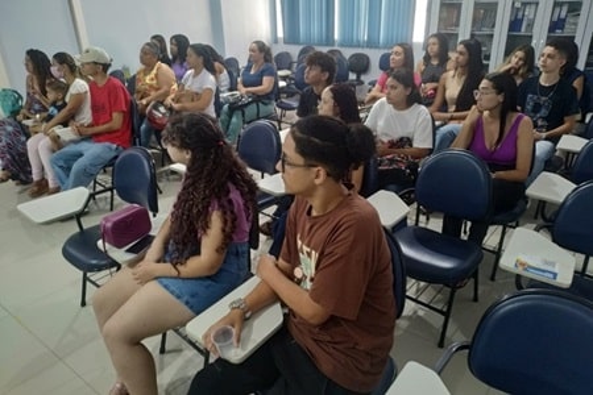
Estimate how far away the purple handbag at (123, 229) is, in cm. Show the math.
Edge pixels: (101, 238), (149, 214)
Real size: about 23.4 cm
Size in the image = sqrt((149 - 101)^2 + (238 - 214)^2) = 54 px
Focal length: about 410 px
Depth = focal length * real size / size in the image = 410 * 23.4 / 54 = 177.7 cm
